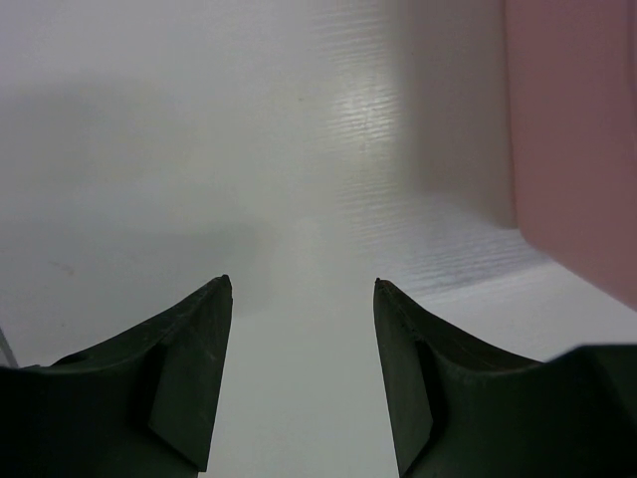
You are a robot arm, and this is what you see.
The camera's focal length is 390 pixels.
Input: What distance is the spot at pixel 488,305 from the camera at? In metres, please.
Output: 0.286 m
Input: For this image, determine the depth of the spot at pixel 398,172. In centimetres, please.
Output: 24.8 cm
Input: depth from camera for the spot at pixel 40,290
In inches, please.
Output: 9.3 in
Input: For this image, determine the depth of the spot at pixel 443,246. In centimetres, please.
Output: 26.7 cm
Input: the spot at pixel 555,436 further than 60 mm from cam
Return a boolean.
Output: False
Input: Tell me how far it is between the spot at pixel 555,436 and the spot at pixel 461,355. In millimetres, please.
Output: 34 mm
